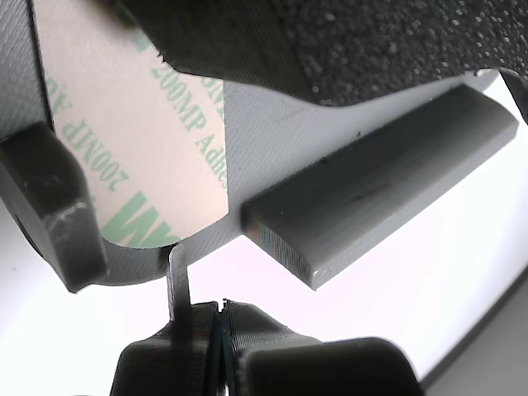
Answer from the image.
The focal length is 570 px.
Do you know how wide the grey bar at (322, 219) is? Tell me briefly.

Probably around 0.9 inches.

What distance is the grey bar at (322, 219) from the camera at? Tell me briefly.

The grey bar at (322, 219) sits about 4.4 inches away.

